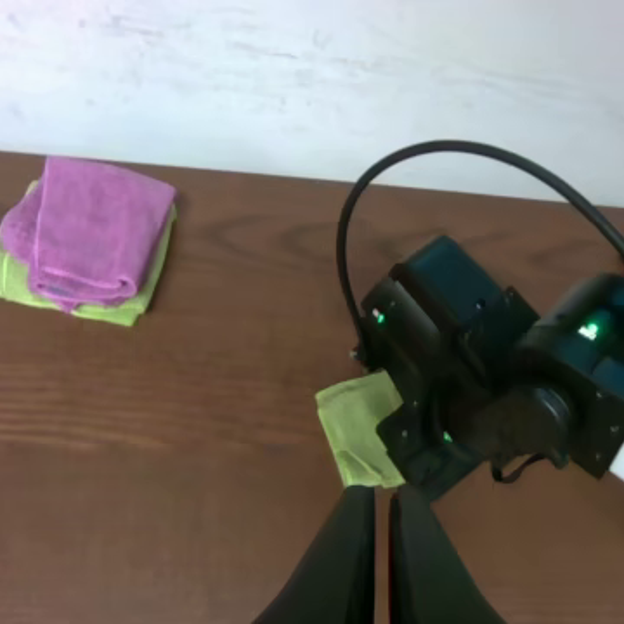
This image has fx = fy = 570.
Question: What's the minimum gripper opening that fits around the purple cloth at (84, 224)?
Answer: 14.5 cm

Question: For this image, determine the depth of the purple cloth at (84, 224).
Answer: 51.8 cm

